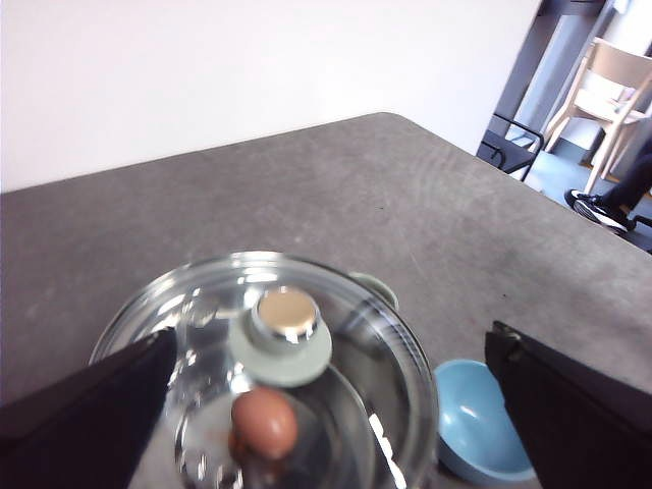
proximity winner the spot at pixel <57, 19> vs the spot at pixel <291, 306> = spot at pixel <291, 306>
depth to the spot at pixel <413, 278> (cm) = 65.8
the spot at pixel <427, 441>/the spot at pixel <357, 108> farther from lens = spot at pixel <357, 108>
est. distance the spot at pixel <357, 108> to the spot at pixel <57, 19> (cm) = 63.2
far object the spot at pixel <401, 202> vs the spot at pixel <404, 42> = spot at pixel <404, 42>
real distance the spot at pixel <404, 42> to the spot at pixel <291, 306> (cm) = 89.1
